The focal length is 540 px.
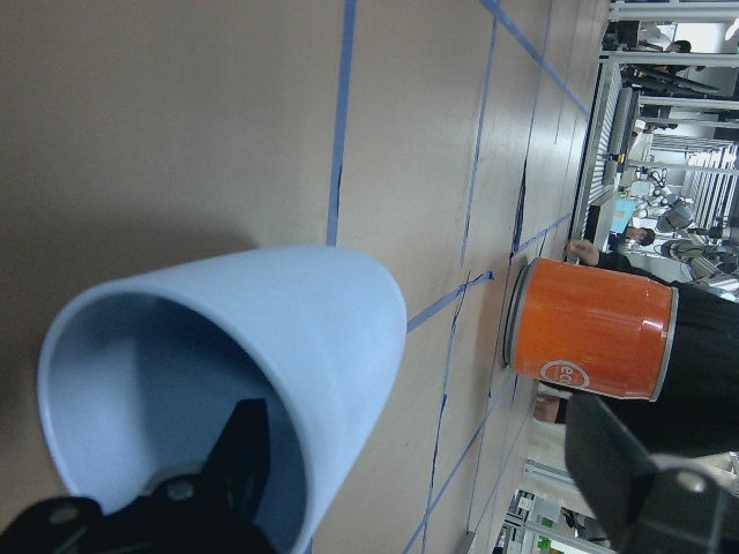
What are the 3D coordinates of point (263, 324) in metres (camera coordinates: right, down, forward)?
(-0.024, 0.010, 0.113)

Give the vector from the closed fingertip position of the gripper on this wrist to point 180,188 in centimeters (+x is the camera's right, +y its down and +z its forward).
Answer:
(-7.3, -6.5, 0.8)

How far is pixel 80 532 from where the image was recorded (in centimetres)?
9.1

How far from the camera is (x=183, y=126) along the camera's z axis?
0.536ft

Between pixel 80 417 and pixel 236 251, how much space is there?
2.97 inches

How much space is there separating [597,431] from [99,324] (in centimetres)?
12.9

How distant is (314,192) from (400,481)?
0.296 m

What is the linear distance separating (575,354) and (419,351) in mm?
390

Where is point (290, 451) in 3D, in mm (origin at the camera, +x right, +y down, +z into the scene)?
(-24, 47, 144)

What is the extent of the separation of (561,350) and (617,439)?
654 mm

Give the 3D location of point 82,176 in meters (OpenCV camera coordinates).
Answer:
(-0.075, -0.025, 0.137)

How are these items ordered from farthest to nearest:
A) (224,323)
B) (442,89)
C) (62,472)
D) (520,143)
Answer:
(520,143), (442,89), (62,472), (224,323)

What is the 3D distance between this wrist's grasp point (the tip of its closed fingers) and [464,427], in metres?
0.514

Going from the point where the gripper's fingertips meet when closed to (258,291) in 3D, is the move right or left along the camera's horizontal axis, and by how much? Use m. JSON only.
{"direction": "left", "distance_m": 0.039}

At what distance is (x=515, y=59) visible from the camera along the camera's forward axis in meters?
0.514

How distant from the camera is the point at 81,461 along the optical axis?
5.78 inches

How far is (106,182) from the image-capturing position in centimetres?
14.4

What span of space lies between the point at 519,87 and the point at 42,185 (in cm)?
50.9

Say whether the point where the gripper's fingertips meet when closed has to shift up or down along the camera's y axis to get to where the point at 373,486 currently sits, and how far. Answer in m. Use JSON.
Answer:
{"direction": "down", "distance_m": 0.113}

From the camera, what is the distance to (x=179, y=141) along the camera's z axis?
163 mm

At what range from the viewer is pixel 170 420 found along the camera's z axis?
17.3 centimetres

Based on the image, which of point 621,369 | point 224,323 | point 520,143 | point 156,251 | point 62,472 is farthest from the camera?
point 621,369

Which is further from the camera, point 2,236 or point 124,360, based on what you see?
point 124,360

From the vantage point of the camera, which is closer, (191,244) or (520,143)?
(191,244)

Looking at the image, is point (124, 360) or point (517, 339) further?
point (517, 339)

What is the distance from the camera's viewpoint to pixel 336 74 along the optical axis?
0.235 metres

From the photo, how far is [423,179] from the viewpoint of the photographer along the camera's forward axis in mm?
356
